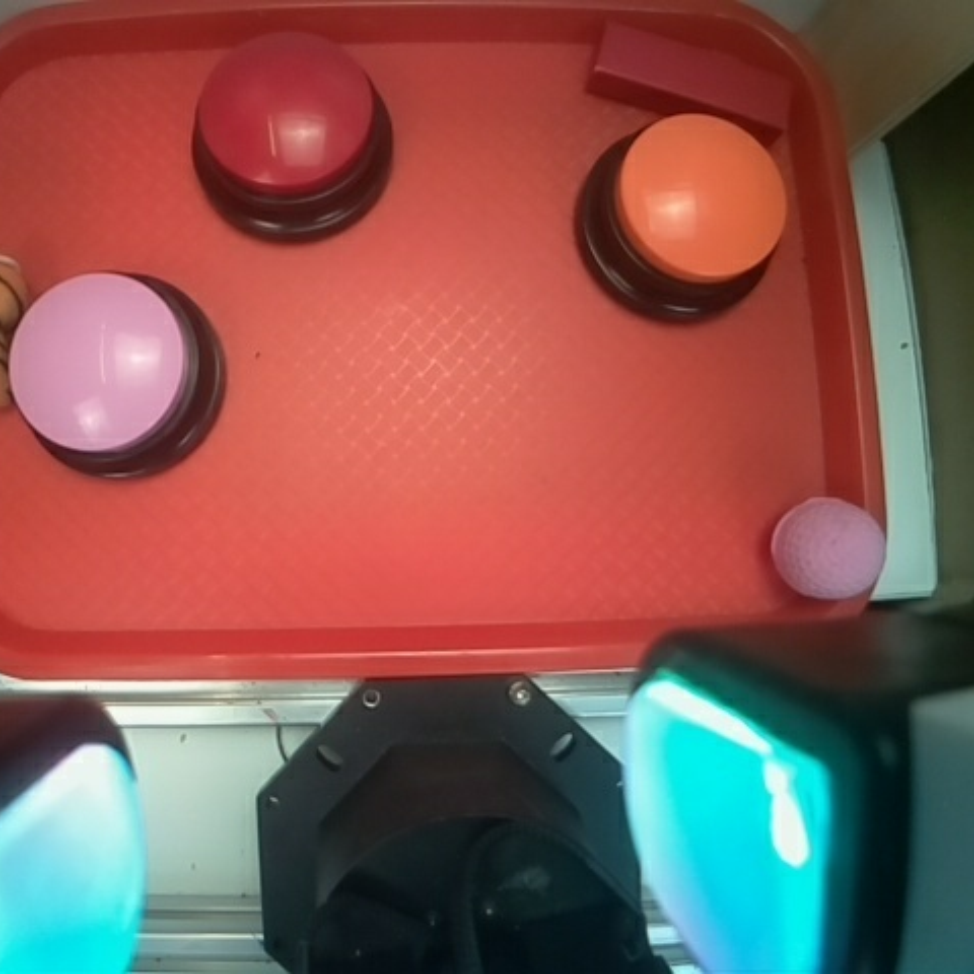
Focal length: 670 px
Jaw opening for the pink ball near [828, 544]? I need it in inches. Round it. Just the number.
2
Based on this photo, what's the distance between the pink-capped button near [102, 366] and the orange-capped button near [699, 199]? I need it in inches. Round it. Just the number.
9
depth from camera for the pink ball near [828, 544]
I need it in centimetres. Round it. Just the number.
26
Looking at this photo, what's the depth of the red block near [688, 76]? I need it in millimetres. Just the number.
281
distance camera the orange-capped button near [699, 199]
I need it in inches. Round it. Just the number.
10
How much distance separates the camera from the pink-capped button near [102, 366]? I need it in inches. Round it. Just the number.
10
